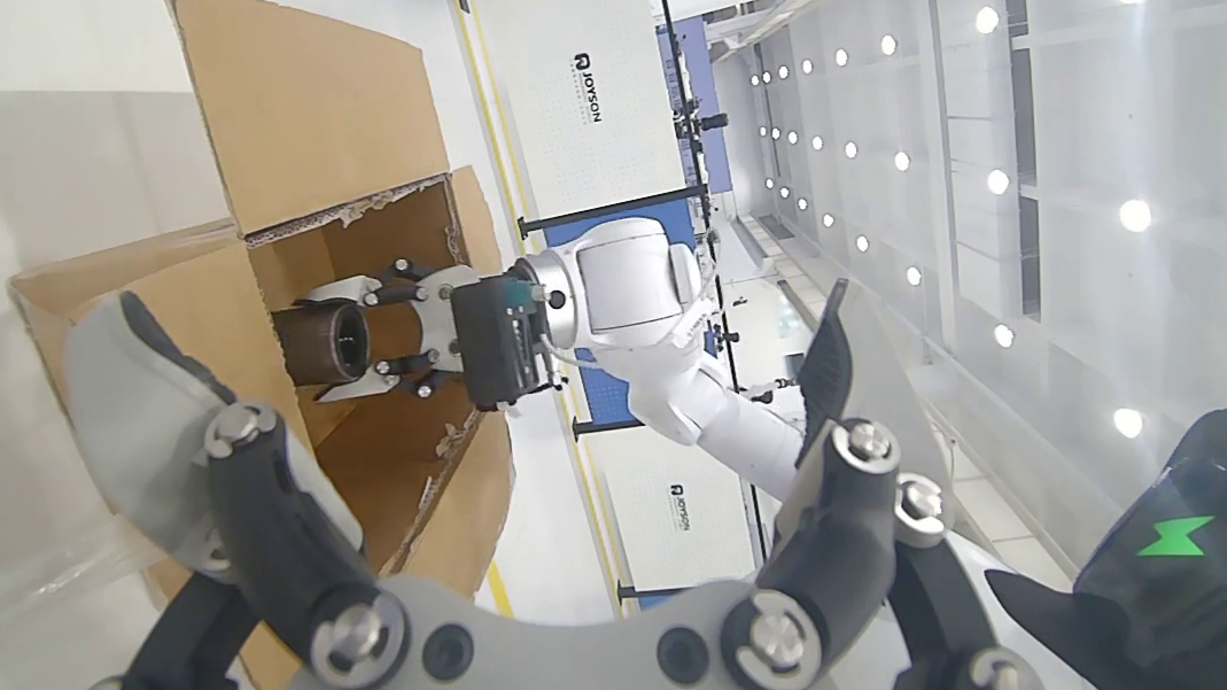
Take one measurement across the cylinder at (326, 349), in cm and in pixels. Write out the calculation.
Physical size ≈ 5.8 cm
Opposite edges: (314, 299), (336, 386)
Size in pixels = √((336 − 314)² + (386 − 299)²) = 90 px
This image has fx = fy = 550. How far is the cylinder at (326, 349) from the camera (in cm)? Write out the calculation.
Distance = focal length × physical size ÷ size in pixels = 550 × 5.8 ÷ 90 = 35.4 cm
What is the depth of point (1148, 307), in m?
3.729
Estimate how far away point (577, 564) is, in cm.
337.4
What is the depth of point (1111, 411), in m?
4.126
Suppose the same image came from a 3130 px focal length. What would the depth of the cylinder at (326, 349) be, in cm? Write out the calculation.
Distance = focal length × physical size ÷ size in pixels = 3130 × 5.8 ÷ 90 = 201.7 cm
